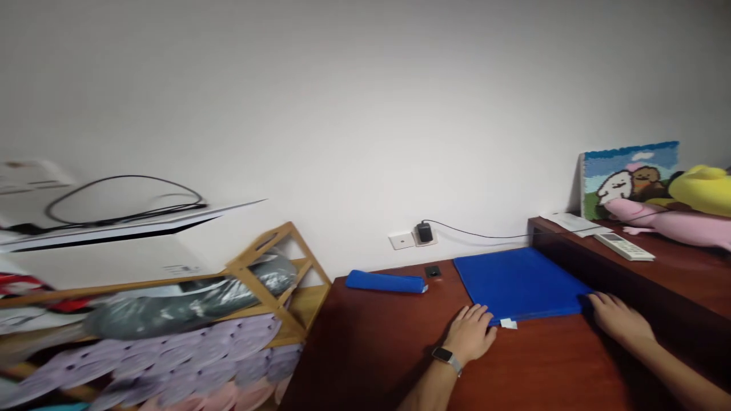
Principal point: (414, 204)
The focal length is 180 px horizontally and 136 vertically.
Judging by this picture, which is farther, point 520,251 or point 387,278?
point 520,251

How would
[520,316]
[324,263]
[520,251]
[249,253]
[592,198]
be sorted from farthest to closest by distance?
1. [324,263]
2. [520,251]
3. [592,198]
4. [520,316]
5. [249,253]

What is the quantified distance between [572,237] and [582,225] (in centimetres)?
9.7

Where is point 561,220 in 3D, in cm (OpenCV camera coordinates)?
(53.4, 7.8, 66.6)

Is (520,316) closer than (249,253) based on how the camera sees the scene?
No

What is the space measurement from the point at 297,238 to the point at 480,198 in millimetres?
1088

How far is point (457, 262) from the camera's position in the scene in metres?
0.720

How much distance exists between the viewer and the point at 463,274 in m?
0.651

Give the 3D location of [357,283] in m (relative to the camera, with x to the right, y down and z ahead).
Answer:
(-0.205, 0.376, 0.654)

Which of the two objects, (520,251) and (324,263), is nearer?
(520,251)

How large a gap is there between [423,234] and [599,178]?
0.635 metres

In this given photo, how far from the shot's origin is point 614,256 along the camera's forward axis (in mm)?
455

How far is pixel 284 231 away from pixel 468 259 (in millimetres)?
655

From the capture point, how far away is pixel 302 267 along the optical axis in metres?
0.586

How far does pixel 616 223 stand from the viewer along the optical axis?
0.602 metres

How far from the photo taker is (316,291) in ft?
2.218

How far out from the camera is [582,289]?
21.91 inches

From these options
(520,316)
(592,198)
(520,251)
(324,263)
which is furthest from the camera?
(324,263)

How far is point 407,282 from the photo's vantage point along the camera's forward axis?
24.63 inches

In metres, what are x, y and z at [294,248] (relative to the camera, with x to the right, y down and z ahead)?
(-0.439, 0.217, 0.670)

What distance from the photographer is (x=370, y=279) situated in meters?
0.657

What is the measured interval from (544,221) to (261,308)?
913 mm

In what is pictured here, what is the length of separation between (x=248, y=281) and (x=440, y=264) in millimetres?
594
